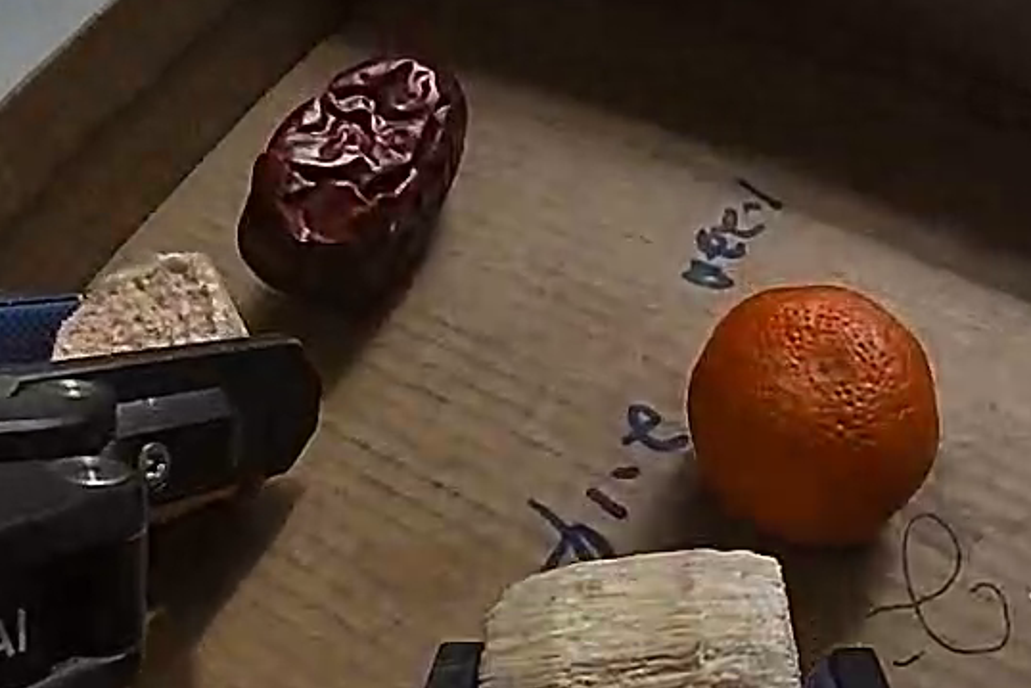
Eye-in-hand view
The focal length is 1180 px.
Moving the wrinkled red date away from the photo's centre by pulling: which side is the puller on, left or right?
Left
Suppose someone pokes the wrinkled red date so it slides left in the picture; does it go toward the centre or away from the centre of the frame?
Away from the centre
